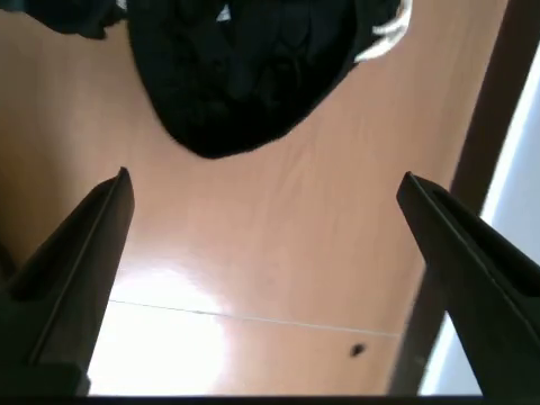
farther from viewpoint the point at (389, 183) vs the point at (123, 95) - The point at (389, 183)
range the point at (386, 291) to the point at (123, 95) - 60.8 cm
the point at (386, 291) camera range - 73.6 cm
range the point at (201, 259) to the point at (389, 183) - 37.1 cm
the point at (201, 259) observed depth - 66.5 cm
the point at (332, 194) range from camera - 67.4 cm
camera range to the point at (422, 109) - 66.5 cm
